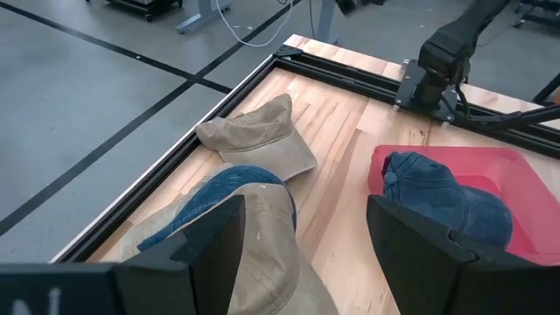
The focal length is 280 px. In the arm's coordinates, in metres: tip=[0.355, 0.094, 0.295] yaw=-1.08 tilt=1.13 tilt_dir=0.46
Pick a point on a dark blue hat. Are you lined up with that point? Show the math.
Dark blue hat: at (446, 197)
Spot straight below the gripper: below the picture
Offset right in the picture ~ 0.227 m
Offset up in the picture ~ 0.172 m
Picture right, in the arm's axes = (cos(yaw), sin(yaw)) = (cos(-1.08), sin(-1.08)) = (0.471, -0.882)
Picture up, in the arm's axes = (-sin(yaw), cos(yaw)) = (0.882, 0.471)
Move = offset right * picture right + offset up * picture up = 0.227 * (0.471, -0.882) + 0.172 * (0.882, 0.471) = (0.259, -0.119) m
Goal = tip + move = (0.355, 0.094) + (0.259, -0.119) = (0.614, -0.025) m
Distance to move = sqrt(0.259**2 + (-0.119)**2) = 0.285 m
Lined up (within 0.02 m)? 0.285 >= 0.02, so no
